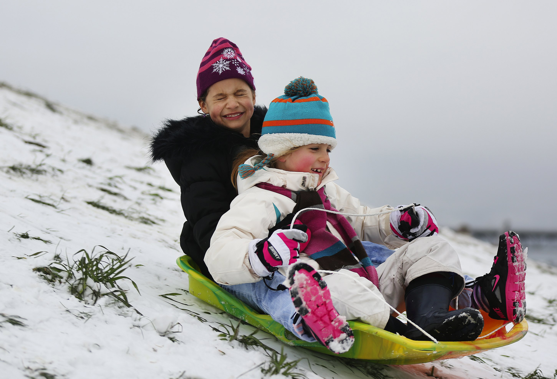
Estimate depth: the black boot at column 437, row 312. Answer in m. Answer: 1.23 m
Is it the case that the spot at pixel column 296, row 168 is closer to the camera than the spot at pixel column 227, row 242? Reply YES or NO. Answer: NO
Give me the direct distance from the pink nike sneaker at column 504, row 281 to the black boot at column 437, row 312. Answer in m. Answer: 0.26 m
Depth of the pink nike sneaker at column 504, row 281 from the viewer (m)? Answer: 1.36 m
How far apart, point to point, are the striped scarf at column 323, row 237 and the spot at pixel column 217, row 198 (m)? Answer: 0.36 m
Tell me the distance from the camera to the striped scarf. Answer in m. Answer: 1.42 m
What depth does the camera see the spot at pixel column 217, row 198 at (m)? Answer: 1.54 m
